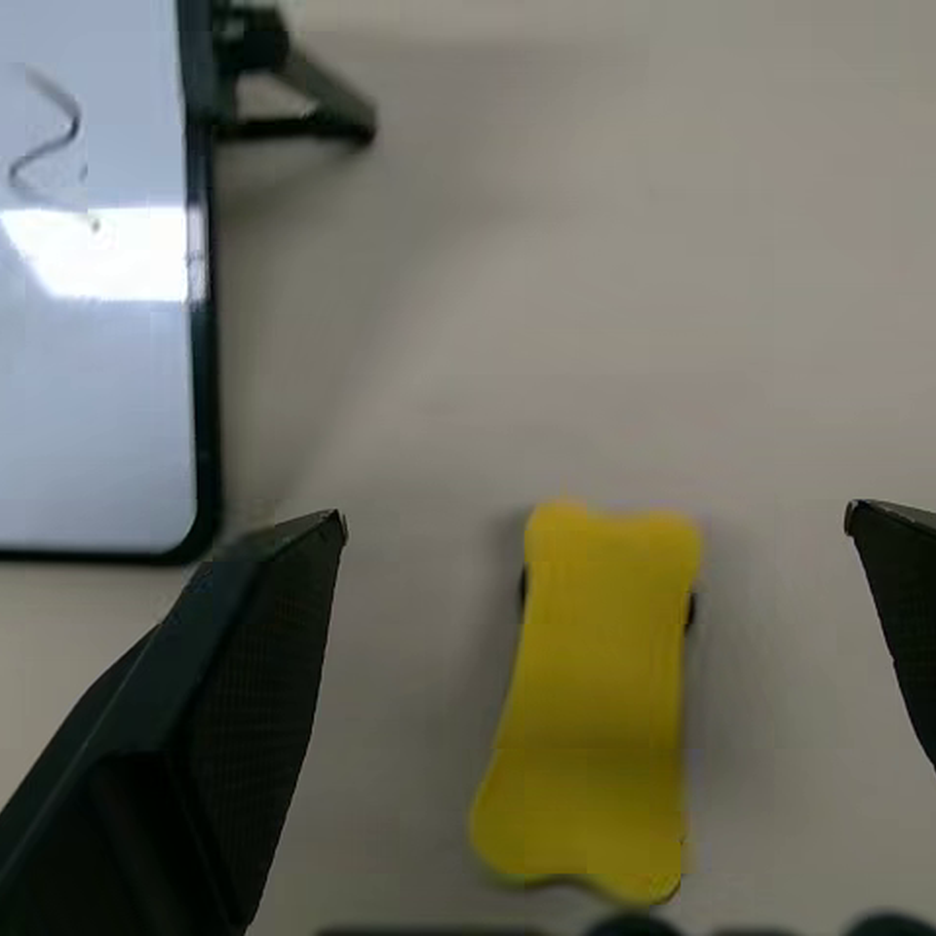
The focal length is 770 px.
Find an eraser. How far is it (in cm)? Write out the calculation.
Location: (597, 701)
Edges: (572, 883), (609, 514)
Size in pixels = sqrt((609 - 572)^2 + (883 - 514)^2) = 371 px
Actual size ≈ 7.2 cm
Distance = focal length * actual size / size in pixels = 770 * 7.2 / 371 = 14.9 cm
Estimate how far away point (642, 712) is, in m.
0.152
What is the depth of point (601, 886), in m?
0.143
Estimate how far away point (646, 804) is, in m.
0.147
